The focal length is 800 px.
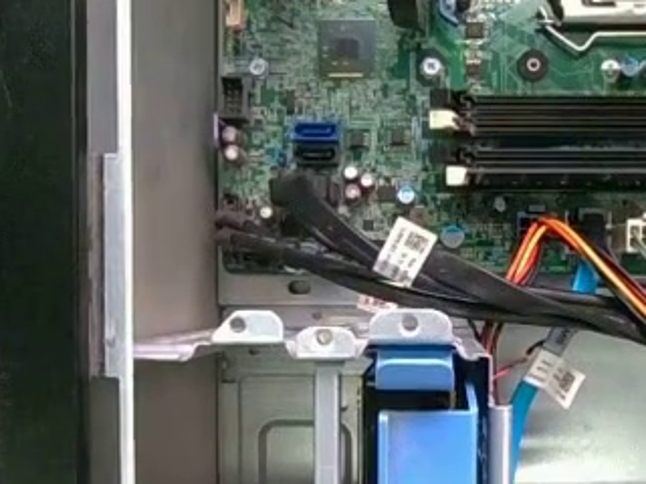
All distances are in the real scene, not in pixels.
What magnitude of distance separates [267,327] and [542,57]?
18.6cm

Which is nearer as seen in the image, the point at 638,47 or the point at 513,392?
the point at 513,392

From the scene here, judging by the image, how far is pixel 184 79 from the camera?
0.28 m

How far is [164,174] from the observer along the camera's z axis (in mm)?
252

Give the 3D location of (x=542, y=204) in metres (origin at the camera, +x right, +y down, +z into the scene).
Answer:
(0.082, -0.014, 0.295)

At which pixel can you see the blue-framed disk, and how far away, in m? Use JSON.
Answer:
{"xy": [424, 462], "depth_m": 0.163}

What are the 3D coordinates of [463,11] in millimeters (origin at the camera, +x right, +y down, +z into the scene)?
(54, -88, 309)

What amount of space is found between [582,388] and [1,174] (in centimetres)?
23.5

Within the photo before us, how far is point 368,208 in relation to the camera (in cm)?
30.7

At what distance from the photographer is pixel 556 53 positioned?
303 mm

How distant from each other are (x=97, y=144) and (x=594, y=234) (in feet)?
0.56

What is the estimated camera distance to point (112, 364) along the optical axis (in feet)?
0.53

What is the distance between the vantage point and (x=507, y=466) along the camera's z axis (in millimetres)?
173

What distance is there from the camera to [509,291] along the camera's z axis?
0.23 m

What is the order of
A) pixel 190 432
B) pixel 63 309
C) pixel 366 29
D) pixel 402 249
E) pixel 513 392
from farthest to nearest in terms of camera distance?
pixel 366 29 > pixel 190 432 > pixel 513 392 > pixel 402 249 > pixel 63 309

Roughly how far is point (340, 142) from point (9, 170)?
0.17m

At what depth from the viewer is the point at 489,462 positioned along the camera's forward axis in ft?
0.56
